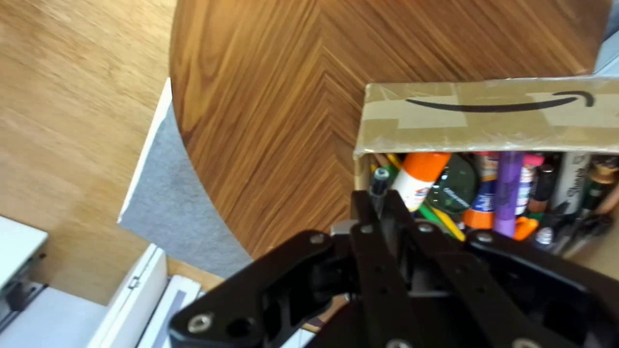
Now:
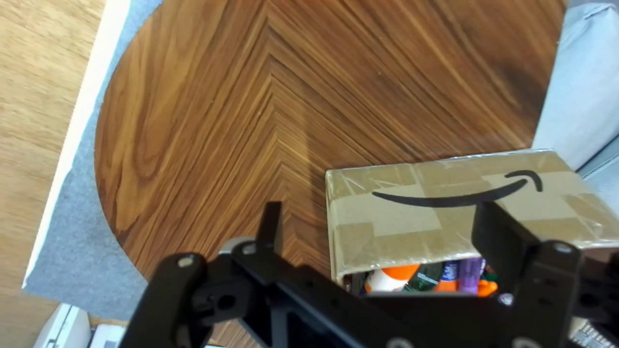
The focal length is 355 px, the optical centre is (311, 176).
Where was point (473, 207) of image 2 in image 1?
[507, 113]
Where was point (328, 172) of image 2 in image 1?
[368, 85]
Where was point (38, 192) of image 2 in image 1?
[138, 146]
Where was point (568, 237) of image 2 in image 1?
[607, 142]
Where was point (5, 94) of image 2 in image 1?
[124, 56]
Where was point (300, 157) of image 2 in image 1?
[342, 67]
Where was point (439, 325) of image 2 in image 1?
on the gripper
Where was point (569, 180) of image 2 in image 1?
out of view
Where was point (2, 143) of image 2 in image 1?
[117, 99]
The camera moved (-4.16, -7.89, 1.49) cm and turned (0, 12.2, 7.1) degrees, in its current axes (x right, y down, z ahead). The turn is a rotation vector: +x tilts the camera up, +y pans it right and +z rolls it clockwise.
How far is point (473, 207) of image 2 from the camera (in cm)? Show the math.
Match in image 1: (507, 113)
Lens distortion: small
Corrected for the turn = (507, 113) rotated by (0, -12.2, -7.1) degrees = (410, 101)
Disparity in y = 101 - 207 = -106 px
Pixels from centre = 101 - 176 = -75 px
Depth = (focal length · move down - pixels from centre · move ahead) / disparity = (355 · (-7.89) - (-75) · 1.49) / (-106) = (-2800.95 - (-111.75)) / (-106) = -2689.2 / (-106) = 25.4 cm
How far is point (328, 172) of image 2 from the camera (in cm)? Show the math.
Match in image 1: (368, 85)
Lens distortion: small
Corrected for the turn = (368, 85) rotated by (0, -12.2, -7.1) degrees = (281, 84)
Disparity in y = 84 - 172 = -88 px
Pixels from centre = 84 - 176 = -92 px
Depth = (focal length · move down - pixels from centre · move ahead) / disparity = (355 · (-7.89) - (-92) · 1.49) / (-88) = (-2800.95 - (-137.08)) / (-88) = -2663.87 / (-88) = 30.3 cm
